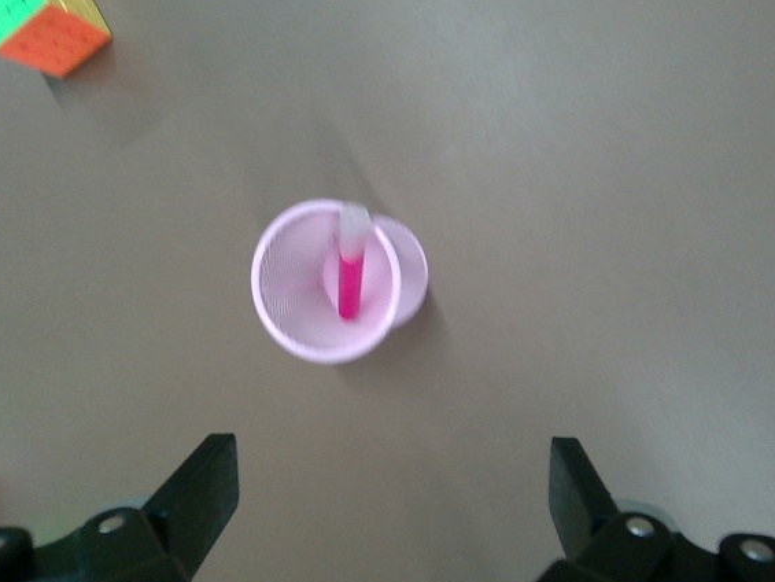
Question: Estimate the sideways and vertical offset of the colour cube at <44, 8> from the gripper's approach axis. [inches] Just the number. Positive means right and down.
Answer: (-10.2, -8.9)

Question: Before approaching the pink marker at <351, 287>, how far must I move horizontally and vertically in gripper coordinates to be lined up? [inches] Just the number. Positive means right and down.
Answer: (-1.5, -1.3)

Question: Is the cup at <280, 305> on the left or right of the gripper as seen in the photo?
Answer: left

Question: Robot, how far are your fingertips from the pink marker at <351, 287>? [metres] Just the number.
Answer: 0.190

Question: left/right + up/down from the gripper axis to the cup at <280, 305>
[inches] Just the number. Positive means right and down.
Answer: (-3.2, -1.0)

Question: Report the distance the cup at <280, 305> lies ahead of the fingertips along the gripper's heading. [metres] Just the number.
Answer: 0.168

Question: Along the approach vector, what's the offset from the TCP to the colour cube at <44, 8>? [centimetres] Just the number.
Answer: 22.8

